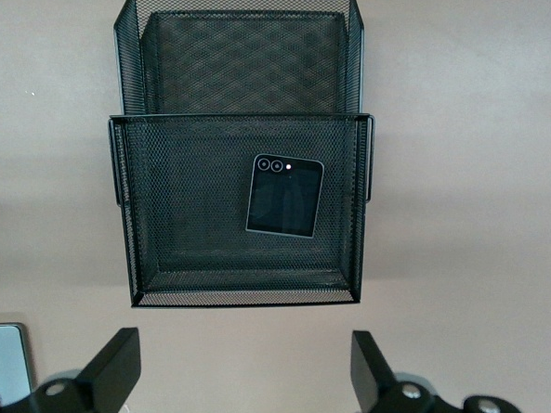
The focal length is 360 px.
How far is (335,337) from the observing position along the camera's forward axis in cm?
56.6

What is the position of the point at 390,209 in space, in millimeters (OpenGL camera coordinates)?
(168, -4, -525)

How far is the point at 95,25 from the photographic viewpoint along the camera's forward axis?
0.46 meters

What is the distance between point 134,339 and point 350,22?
40.3 cm

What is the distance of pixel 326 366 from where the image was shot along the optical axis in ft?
1.89

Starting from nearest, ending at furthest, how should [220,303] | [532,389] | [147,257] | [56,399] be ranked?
[56,399] < [220,303] < [147,257] < [532,389]

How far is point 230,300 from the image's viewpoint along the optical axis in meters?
0.39

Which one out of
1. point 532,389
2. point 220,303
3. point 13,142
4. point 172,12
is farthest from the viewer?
point 532,389

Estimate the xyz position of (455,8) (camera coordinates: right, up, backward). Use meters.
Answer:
(0.237, 0.260, -0.471)

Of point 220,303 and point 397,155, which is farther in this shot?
point 397,155

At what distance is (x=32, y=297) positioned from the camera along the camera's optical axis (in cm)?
53.5

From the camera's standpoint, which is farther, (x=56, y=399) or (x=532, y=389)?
(x=532, y=389)

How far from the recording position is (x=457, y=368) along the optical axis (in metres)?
0.59

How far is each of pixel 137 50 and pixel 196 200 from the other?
0.653 ft

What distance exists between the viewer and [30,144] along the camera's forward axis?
487 mm

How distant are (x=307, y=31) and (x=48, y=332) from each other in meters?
0.58

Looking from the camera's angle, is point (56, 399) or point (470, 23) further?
point (470, 23)

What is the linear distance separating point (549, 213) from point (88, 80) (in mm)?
685

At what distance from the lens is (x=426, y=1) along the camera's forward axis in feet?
1.54

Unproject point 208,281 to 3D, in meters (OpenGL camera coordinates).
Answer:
(-0.081, -0.091, -0.433)

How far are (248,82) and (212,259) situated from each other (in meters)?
0.25

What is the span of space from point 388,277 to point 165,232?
33.8cm

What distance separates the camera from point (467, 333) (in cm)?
57.3
